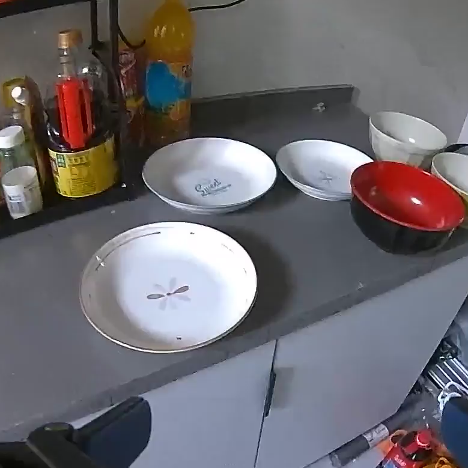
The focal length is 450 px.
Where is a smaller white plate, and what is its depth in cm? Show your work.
Location: (204, 176)
Opposite edges: (142, 176), (276, 176)
Size in pixels = 276 - 142 = 134 px
Real size: about 20.1 cm
Depth = focal length * real size / size in pixels = 450 * 20.1 / 134 = 67.5 cm
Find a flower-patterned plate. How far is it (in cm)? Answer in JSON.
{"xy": [167, 287], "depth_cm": 51.8}
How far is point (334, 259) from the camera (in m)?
0.61
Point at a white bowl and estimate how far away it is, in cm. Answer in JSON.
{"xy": [394, 146], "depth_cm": 73.2}
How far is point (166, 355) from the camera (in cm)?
45.9
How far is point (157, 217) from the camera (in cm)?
61.4
